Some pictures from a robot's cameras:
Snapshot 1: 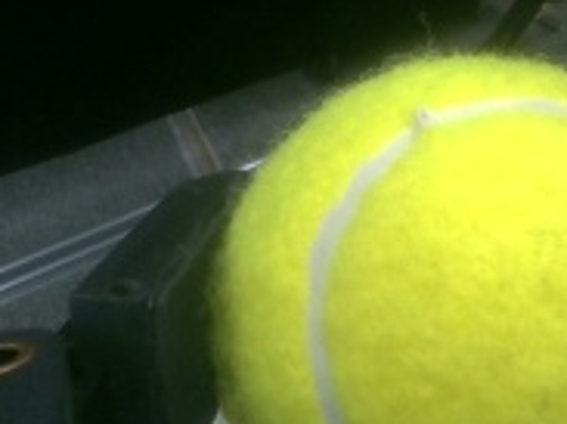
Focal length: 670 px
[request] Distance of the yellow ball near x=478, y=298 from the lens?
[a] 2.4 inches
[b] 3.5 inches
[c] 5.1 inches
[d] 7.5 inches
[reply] a
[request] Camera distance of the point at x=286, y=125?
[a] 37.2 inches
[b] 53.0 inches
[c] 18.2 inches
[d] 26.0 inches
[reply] b
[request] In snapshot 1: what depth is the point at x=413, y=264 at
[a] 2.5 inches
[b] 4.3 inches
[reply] a
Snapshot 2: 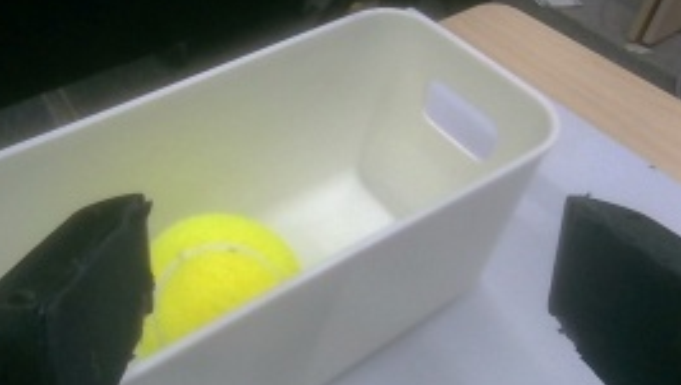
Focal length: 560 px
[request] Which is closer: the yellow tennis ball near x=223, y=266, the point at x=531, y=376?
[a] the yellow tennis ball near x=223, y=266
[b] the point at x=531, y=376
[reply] a
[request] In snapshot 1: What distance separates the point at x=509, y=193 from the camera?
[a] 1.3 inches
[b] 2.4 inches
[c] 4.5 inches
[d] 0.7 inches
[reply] b
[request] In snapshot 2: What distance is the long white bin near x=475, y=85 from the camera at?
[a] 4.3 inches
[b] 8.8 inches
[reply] b
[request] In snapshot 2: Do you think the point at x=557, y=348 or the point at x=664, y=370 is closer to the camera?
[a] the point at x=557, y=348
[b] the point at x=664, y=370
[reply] b
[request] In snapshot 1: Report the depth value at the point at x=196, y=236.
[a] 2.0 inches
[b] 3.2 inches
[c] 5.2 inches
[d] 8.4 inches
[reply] b
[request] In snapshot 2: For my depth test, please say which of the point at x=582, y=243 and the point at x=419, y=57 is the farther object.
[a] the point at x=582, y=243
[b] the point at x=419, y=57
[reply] b
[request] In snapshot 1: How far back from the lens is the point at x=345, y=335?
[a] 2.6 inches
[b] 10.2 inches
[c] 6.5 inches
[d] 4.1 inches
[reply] a
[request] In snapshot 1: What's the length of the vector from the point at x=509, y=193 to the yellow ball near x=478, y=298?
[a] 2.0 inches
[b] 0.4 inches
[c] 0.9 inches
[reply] b
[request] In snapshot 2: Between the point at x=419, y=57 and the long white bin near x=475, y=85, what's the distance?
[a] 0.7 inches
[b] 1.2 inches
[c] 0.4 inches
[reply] b
